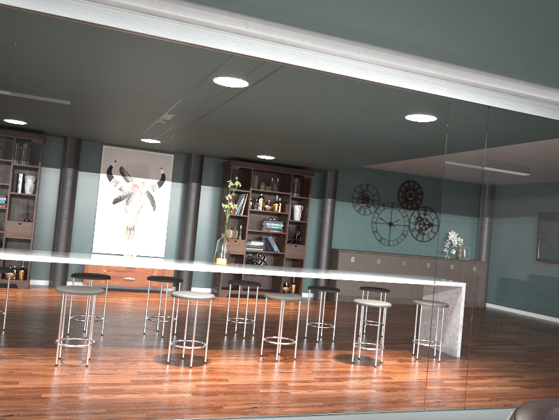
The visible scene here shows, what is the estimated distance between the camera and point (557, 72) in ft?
10.3

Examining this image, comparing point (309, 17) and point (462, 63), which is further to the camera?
point (462, 63)

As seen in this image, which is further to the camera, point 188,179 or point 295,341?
point 188,179

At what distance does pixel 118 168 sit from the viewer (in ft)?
27.2

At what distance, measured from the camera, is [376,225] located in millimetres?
9811

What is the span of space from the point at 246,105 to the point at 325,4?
90.6 inches

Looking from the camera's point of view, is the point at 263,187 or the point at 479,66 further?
the point at 263,187

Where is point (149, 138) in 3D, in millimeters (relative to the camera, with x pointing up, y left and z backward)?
(896, 1643, -7335)

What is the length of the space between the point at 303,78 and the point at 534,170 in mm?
1562

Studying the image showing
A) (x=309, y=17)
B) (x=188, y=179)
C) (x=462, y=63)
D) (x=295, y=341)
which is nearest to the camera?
(x=309, y=17)

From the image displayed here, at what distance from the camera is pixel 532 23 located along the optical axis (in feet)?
8.25

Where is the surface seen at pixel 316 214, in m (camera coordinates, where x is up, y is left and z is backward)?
(-0.07, -0.60, -9.43)

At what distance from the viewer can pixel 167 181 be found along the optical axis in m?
8.54

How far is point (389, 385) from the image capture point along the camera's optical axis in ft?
13.5

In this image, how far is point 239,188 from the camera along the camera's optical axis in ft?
29.2

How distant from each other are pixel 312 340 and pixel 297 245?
128 inches

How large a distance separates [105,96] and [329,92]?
2054 millimetres

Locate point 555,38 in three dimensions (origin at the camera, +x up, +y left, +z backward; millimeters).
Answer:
(793, -1281, -2664)

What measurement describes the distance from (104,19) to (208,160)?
243 inches

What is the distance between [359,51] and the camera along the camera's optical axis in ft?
9.84

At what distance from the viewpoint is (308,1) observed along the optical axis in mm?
2520

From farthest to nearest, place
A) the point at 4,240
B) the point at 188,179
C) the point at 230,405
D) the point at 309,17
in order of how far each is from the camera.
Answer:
the point at 188,179 > the point at 230,405 > the point at 309,17 > the point at 4,240

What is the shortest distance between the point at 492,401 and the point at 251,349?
7.07 ft
